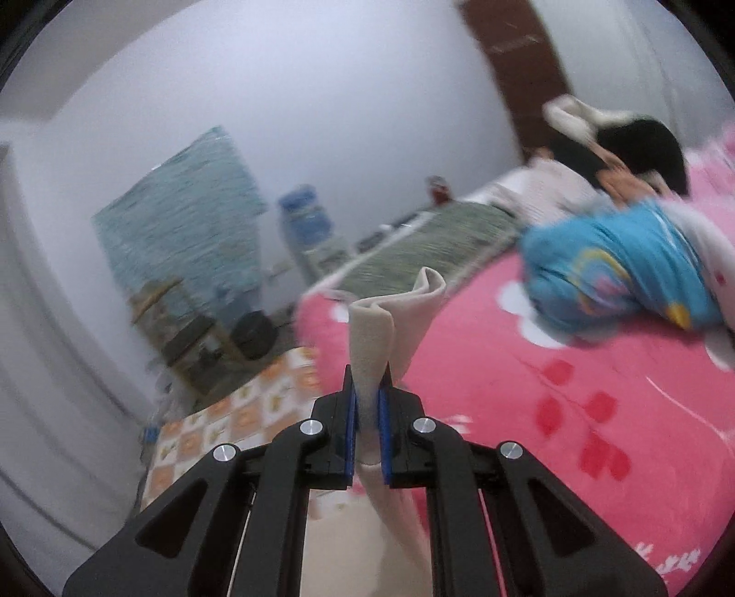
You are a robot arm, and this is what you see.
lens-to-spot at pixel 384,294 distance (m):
0.6
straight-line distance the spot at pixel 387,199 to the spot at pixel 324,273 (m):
0.7
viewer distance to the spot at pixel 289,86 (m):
1.5
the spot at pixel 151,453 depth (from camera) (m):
1.3
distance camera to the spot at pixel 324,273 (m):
1.9
